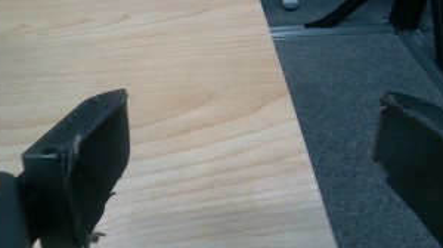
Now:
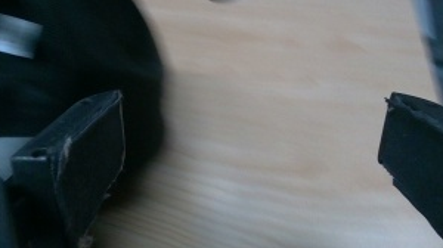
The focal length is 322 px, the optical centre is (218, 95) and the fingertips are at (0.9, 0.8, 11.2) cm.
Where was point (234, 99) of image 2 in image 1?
[24, 55]
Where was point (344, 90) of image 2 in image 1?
[162, 19]
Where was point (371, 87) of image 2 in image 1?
[191, 10]
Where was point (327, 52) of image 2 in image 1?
out of view
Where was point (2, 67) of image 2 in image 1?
out of view
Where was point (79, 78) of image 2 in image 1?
out of view
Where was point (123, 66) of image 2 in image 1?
out of view
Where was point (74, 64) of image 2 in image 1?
out of view
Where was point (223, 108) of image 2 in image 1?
[7, 67]
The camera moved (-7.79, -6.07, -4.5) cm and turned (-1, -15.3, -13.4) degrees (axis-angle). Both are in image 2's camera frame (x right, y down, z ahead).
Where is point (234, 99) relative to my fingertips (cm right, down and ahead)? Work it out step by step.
Match in image 1: (24, 55)
Lens distortion: small
Without the rotation = (24, 55) rotated by (1, 15.3, 13.4) degrees = (139, 24)
Parallax in x = 139 - 234 = -95 px
Pixels from centre = 139 - 218 = -79 px
Depth = (focal length · move right - pixels from centre · move ahead) / parallax = (322 · (-7.79) - (-79) · (-4.5)) / (-95) = (-2508.38 - 355.5) / (-95) = -2863.88 / (-95) = 30.1 cm
Right of the camera = (x - centre x) · depth / focal length = (234 - 218) · 30.1 / 322 = 1.5 cm
Down from the camera = (y - centre y) · depth / focal length = (99 - 95) · 30.1 / 322 = 0.4 cm
Offset = (right, down, depth) - fingertips = (1.5, 0.4, 30.1) - (0.9, 0.8, 11.2) = (0.6, -0.4, 18.9) cm
Between the fingers? no
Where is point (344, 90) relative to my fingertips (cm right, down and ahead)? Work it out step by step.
Match in image 1: (162, 19)
Lens distortion: small
Without the rotation = (162, 19) rotated by (1, 15.3, 13.4) degrees = (268, 12)
Parallax in y = 12 - 90 = -78 px
Pixels from centre = 12 - 95 = -83 px
Depth = (focal length · move down - pixels from centre · move ahead) / parallax = (322 · (-6.07) - (-83) · (-4.5)) / (-78) = (-1954.54 - 373.5) / (-78) = -2328.04 / (-78) = 29.8 cm
Right of the camera = (x - centre x) · depth / focal length = (344 - 218) · 29.8 / 322 = 11.7 cm
Down from the camera = (y - centre y) · depth / focal length = (90 - 95) · 29.8 / 322 = -0.5 cm
Offset = (right, down, depth) - fingertips = (11.7, -0.5, 29.8) - (0.9, 0.8, 11.2) = (10.8, -1.3, 18.6) cm
Between the fingers? no
